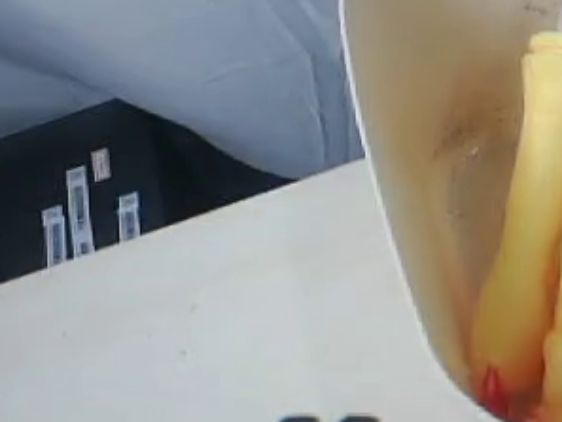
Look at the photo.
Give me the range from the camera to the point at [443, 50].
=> about 0.43 metres
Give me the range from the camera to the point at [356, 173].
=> about 0.50 metres
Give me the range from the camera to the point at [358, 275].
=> about 0.47 metres
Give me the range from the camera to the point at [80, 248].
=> about 0.80 metres
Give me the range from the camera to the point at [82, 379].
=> about 0.48 metres
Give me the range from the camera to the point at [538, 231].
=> about 0.36 metres
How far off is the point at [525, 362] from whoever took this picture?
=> about 0.37 metres
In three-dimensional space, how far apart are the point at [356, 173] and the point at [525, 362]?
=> about 0.17 metres
